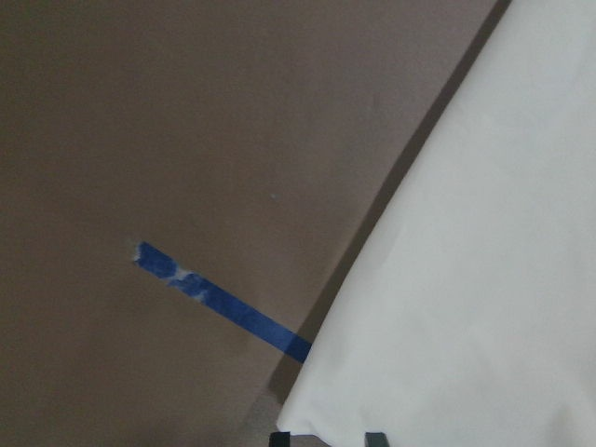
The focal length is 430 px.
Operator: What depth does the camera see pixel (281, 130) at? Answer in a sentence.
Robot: The estimated depth of pixel (281, 130) from the camera is 19.6 cm.
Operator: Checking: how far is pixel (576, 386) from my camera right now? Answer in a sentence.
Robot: From the lens, pixel (576, 386) is about 22.7 cm away.
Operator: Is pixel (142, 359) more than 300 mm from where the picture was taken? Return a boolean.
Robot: False
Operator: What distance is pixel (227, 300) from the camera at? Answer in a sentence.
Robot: Pixel (227, 300) lies at roughly 19.5 cm from the camera.
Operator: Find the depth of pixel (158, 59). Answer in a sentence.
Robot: The distance from the camera to pixel (158, 59) is 18.4 cm.
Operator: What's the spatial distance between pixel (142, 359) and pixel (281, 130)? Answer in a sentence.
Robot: Pixel (142, 359) and pixel (281, 130) sit about 11.8 cm from each other.
